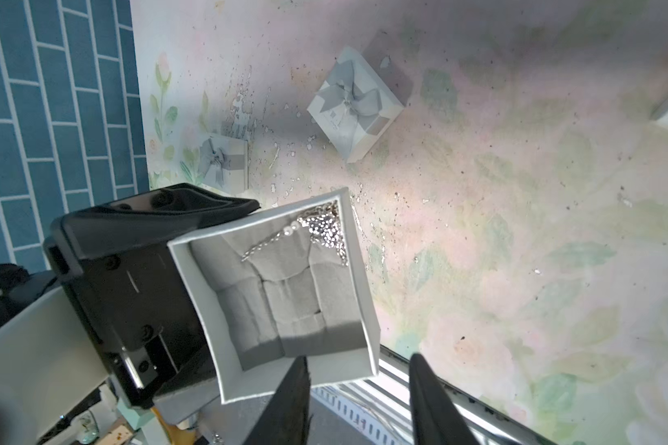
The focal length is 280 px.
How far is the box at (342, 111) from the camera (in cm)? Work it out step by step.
Real size ≈ 7.5 cm
Endpoints: (322, 129), (381, 79)
Size in the image = √((381 - 322)² + (129 - 79)²) = 77 px
Distance from the camera = focal length · real size / size in the image = 280 · 7.5 / 77 = 27.3 cm
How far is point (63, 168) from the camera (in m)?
0.537
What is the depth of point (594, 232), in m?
0.216
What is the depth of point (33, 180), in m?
0.508
